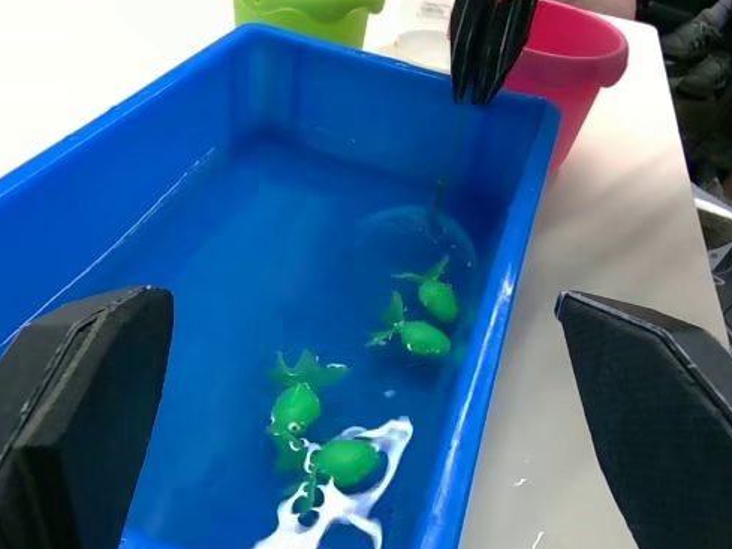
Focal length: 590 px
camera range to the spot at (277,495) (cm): 20.6
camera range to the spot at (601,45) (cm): 41.8
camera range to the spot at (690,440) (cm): 6.9
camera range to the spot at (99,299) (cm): 8.1
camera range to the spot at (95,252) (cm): 26.1
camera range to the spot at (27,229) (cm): 22.2
